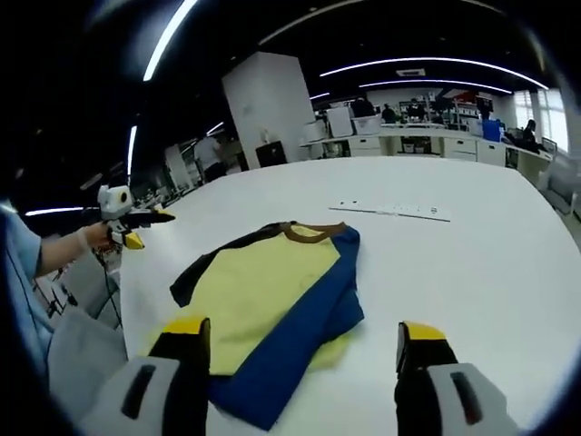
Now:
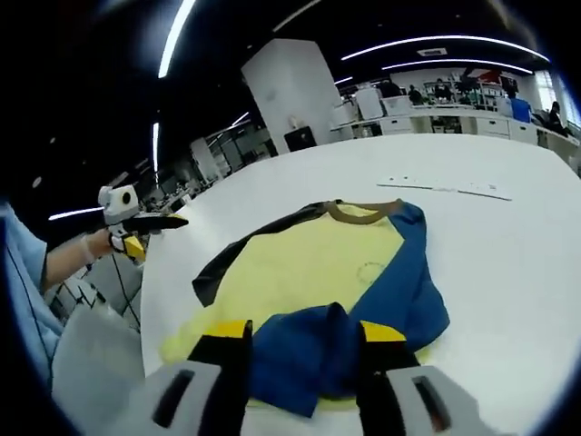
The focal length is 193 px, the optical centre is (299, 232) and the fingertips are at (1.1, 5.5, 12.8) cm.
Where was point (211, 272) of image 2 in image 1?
[186, 280]
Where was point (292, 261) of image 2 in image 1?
[251, 272]
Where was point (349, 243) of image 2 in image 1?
[296, 259]
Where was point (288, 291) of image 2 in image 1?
[246, 297]
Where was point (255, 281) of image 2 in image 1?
[222, 287]
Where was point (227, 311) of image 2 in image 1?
[198, 313]
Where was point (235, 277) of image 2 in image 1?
[206, 285]
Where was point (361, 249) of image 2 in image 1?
[305, 263]
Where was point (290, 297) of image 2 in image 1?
[248, 302]
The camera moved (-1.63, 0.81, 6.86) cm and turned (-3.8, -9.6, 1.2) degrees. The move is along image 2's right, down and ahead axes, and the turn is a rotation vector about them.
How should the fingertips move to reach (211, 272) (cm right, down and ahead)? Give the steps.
In image 1: (186, 280)
Lens distortion: too large to triangulate
Depth by eye ~ 30.5 cm
Right of the camera ~ -15.5 cm
Down from the camera ~ 7.0 cm
From the fingertips = (right, down, depth) - fingertips = (-15.5, 7.0, 30.5) - (1.1, 5.5, 12.8) = (-16.6, 1.5, 17.7) cm
Between the fingers? no
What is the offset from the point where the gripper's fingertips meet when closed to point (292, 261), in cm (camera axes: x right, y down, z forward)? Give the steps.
In image 1: (251, 272)
Lens distortion: small
Corrected for the turn = (251, 272) rotated by (3.8, 9.6, -1.2) degrees = (285, 259)
Shift in x = 285 - 292 = -7 px, too small to triangulate
Depth by eye ~ 23.9 cm
Right of the camera = (x - centre x) * depth / focal length = (292 - 299) * 23.9 / 193 = -0.9 cm
Down from the camera = (y - centre y) * depth / focal length = (261 - 232) * 23.9 / 193 = 3.6 cm
From the fingertips = (right, down, depth) - fingertips = (-0.9, 3.6, 23.9) - (1.1, 5.5, 12.8) = (-2.0, -1.9, 11.1) cm
Between the fingers? no
